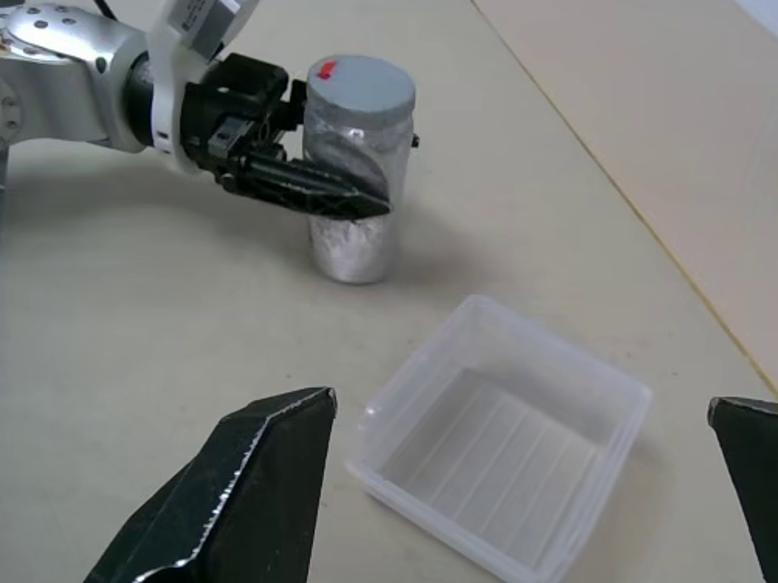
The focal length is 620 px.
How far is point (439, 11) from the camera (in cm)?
59.1
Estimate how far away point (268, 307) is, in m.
0.319
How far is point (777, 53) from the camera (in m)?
0.713
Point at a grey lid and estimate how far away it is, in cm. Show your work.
Location: (360, 92)
Endpoints: (307, 92), (414, 92)
Size in pixels = 414 − 307 = 107 px
Real size ≈ 4.9 cm
Distance from the camera = focal length × real size / size in pixels = 620 × 4.9 / 107 = 28.4 cm
